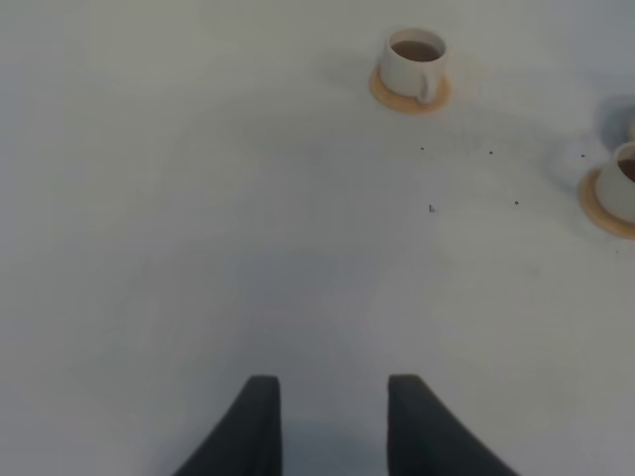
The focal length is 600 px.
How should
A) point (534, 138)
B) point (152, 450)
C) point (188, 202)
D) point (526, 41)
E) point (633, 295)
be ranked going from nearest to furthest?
1. point (152, 450)
2. point (633, 295)
3. point (188, 202)
4. point (534, 138)
5. point (526, 41)

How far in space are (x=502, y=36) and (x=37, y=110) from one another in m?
0.460

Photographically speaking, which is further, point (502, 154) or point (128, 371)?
point (502, 154)

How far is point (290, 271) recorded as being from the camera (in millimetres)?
439

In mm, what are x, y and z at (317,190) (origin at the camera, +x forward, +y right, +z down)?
(489, 0, -36)

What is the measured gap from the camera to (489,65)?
59.9 cm

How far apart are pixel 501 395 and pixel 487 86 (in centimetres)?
31.5

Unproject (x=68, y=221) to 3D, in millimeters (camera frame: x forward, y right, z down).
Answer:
(465, -189, -10)

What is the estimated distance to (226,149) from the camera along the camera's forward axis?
517 millimetres

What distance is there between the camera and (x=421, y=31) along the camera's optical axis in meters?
0.558

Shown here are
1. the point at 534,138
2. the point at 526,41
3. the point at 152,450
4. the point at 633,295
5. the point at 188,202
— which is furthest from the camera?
the point at 526,41

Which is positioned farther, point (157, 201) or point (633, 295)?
point (157, 201)

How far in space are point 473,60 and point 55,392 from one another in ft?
1.559

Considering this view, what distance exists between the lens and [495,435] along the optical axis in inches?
14.44

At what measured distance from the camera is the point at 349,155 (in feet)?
1.694

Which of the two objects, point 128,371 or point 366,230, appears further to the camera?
point 366,230

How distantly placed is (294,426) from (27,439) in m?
0.159

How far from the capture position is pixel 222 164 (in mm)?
506

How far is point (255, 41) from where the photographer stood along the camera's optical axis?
2.019ft

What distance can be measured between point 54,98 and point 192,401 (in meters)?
0.329

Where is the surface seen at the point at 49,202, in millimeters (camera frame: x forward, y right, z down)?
(477, -209, -25)

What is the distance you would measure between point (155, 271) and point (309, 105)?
0.217m

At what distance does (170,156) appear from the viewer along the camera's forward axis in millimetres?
511
